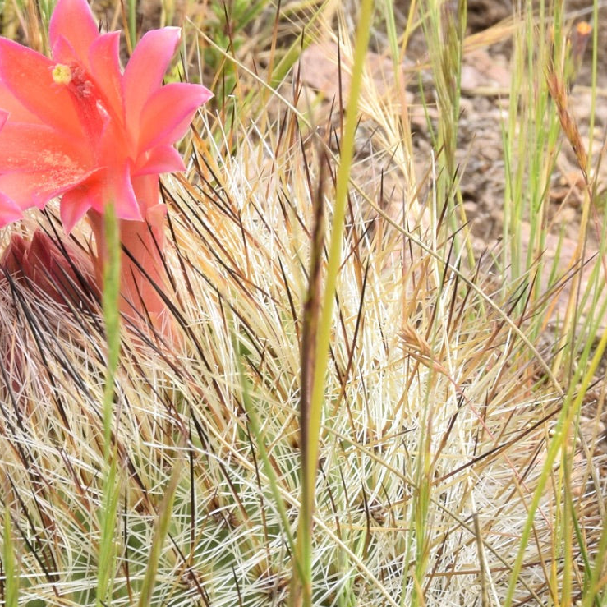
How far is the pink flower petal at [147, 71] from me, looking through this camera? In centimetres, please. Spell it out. thirty-six centimetres
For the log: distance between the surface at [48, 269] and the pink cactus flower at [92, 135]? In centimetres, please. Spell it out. three centimetres
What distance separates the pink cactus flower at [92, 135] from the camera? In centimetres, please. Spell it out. thirty-seven centimetres
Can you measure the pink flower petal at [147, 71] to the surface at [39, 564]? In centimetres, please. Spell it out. nine centimetres
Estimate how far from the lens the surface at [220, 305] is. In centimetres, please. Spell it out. thirty-eight centimetres
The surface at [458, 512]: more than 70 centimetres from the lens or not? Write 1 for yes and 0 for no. 0
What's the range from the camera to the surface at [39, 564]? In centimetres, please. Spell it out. thirty-six centimetres
